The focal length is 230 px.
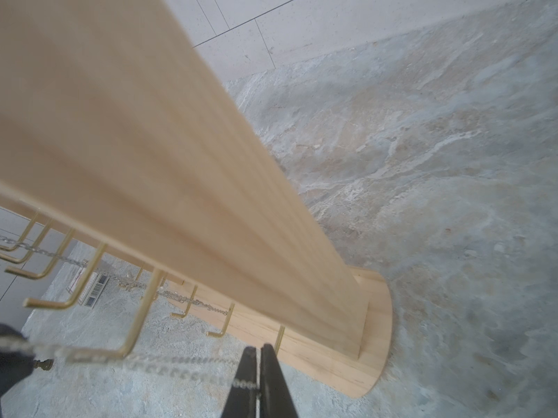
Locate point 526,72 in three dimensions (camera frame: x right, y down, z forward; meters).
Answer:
(0.219, -0.113, 0.240)

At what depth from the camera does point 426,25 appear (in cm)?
32.7

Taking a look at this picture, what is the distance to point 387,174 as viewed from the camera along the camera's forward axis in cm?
24.9

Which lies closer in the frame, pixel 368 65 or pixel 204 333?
pixel 204 333

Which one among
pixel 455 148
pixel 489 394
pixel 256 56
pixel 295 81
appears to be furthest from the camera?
pixel 256 56

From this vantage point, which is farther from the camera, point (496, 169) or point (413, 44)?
point (413, 44)

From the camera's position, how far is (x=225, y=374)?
0.701 feet

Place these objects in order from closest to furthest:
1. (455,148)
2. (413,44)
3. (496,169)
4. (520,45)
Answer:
(496,169) < (455,148) < (520,45) < (413,44)

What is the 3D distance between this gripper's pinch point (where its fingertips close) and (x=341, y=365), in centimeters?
12.1

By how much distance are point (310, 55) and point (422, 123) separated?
0.262 m

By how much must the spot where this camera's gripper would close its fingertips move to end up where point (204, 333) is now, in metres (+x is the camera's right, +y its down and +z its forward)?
(-0.076, 0.076, 0.159)

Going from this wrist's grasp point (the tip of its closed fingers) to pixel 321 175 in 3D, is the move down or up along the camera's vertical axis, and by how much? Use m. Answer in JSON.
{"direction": "up", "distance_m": 0.091}

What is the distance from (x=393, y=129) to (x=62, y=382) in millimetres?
562

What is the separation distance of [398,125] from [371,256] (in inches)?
5.61

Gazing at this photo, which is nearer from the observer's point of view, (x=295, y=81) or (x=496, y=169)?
(x=496, y=169)

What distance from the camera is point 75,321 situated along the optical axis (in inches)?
14.69

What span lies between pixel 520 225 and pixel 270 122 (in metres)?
0.303

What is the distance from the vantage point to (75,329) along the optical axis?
1.187 feet

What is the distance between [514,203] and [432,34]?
22.5 centimetres

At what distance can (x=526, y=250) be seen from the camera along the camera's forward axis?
0.584ft

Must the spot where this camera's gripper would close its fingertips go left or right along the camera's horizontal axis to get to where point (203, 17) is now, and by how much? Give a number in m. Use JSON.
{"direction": "left", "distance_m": 0.136}

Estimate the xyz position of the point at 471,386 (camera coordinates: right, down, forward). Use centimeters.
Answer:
(12.0, 10.4, 15.5)

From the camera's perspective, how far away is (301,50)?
43.5 centimetres

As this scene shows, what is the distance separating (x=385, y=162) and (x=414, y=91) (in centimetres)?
9.2

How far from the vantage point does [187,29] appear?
0.481m

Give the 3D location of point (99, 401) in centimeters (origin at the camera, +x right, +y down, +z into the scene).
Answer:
(-23.1, 23.1, 26.9)

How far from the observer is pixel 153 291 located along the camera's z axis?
61 millimetres
